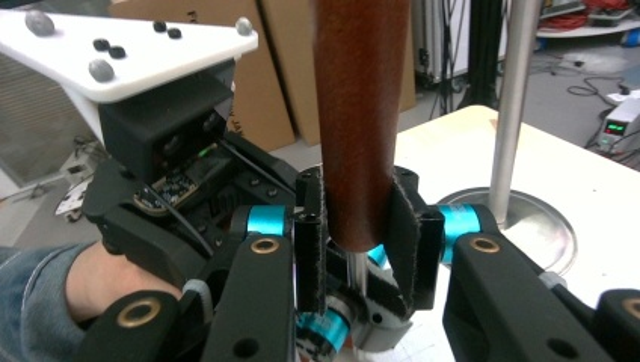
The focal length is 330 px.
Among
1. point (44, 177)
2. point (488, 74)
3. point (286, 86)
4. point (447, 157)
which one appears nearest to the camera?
point (447, 157)

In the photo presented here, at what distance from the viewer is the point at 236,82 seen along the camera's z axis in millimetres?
1668

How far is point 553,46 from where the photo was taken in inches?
91.82

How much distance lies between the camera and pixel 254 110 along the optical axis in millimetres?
1774

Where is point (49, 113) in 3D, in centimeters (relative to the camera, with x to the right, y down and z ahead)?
(-175.4, -43.0, 210.7)

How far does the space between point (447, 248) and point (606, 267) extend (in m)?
0.33

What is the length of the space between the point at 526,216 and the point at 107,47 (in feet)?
1.29

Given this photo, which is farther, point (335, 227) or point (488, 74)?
point (488, 74)

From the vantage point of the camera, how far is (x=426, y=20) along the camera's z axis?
1.84 m

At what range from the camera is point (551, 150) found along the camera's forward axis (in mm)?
472

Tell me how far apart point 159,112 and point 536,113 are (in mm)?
2026

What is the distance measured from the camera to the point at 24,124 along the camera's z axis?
208.6 cm

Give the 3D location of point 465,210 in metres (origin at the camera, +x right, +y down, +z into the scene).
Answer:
(0.035, 0.007, 0.080)

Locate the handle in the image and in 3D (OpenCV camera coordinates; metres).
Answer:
[361,113], at (0.009, -0.014, 0.071)

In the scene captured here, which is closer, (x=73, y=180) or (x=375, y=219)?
(x=375, y=219)

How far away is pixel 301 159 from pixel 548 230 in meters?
1.50

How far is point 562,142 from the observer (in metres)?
0.48

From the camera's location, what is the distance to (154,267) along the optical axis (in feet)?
0.42
